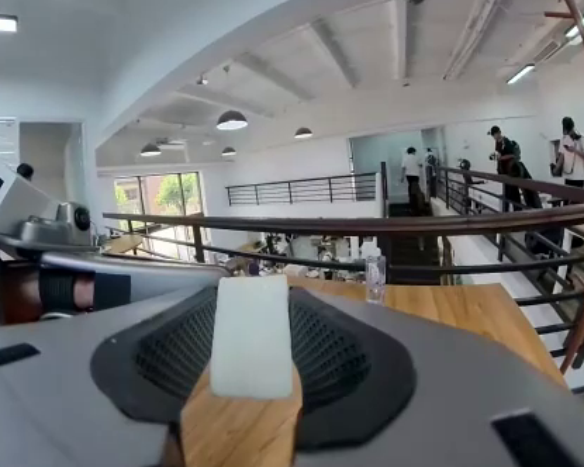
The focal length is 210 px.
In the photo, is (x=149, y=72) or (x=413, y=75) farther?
(x=413, y=75)

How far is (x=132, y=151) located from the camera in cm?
430.6

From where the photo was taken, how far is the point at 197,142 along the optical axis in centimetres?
559.9

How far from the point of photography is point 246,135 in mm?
6549

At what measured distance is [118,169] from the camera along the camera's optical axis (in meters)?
4.12

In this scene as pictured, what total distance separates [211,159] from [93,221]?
4559 millimetres

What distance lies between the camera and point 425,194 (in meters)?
5.85

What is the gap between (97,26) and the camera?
1151 mm

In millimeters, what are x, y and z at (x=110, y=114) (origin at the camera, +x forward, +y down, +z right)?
(1702, -1340, -2136)

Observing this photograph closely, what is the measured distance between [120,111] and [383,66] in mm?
5551

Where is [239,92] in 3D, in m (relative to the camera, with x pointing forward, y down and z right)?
(4.348, -3.429, -1.195)

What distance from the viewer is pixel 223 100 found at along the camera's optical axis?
4.27m

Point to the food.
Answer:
(249, 336)

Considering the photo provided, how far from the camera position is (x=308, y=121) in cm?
588.3

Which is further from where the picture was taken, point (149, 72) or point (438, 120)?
point (438, 120)

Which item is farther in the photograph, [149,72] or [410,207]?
[410,207]

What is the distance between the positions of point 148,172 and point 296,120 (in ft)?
15.32

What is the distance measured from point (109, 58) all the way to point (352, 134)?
5.88 metres
